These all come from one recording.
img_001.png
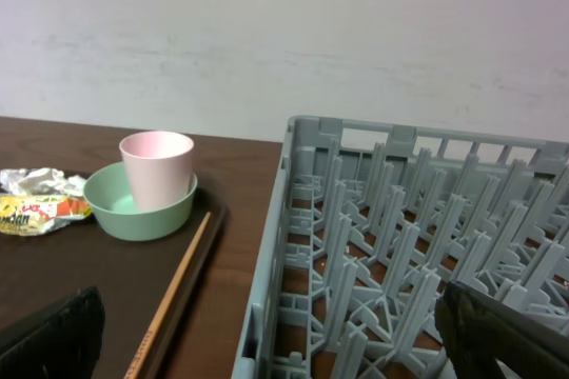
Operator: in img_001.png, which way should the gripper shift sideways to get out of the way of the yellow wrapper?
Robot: right
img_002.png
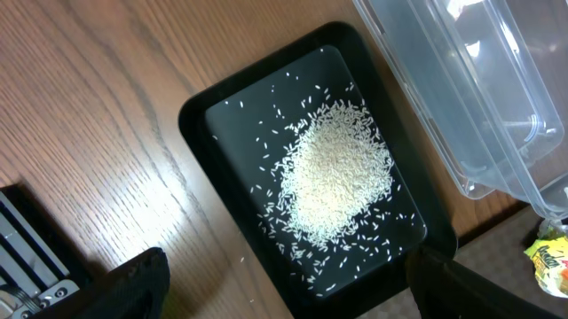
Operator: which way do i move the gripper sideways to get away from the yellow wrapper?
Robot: left
